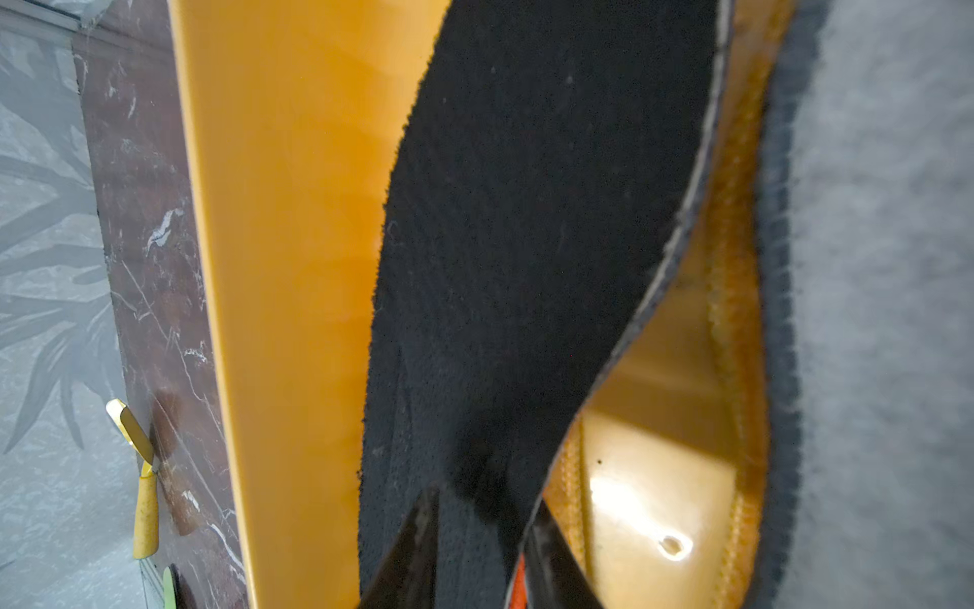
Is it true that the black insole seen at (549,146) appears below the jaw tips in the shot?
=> no
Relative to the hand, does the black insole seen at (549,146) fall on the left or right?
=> right
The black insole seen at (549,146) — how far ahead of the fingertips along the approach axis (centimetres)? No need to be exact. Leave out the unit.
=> 2
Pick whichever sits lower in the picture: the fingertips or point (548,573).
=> point (548,573)
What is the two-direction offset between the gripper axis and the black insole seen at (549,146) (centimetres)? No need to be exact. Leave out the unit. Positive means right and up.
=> (2, 8)
